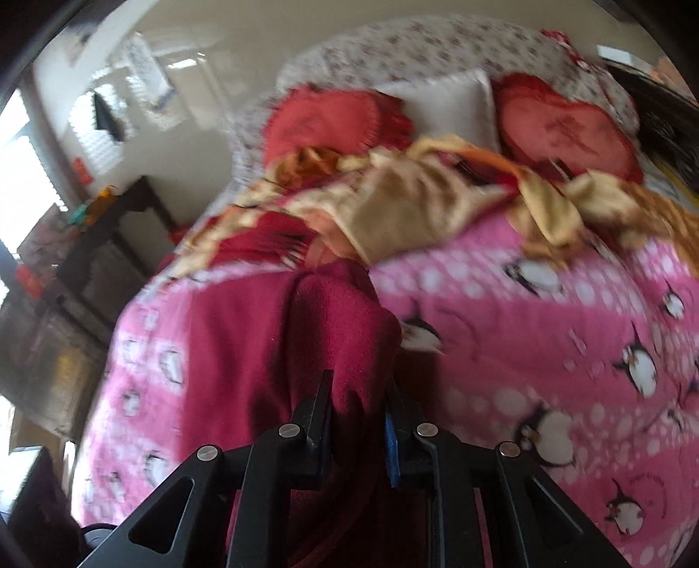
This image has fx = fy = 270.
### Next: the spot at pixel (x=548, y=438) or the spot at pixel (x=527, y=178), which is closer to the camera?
spot at pixel (x=548, y=438)

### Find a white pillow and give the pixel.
(x=441, y=104)

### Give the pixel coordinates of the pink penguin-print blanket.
(x=546, y=341)

